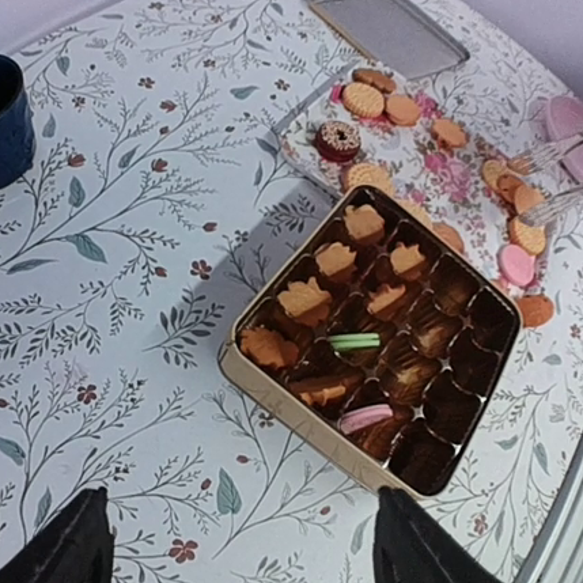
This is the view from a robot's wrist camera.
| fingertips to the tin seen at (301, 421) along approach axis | 15.7 cm |
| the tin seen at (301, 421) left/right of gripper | right |
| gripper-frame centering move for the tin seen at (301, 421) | right 3.7 cm, down 11.8 cm |
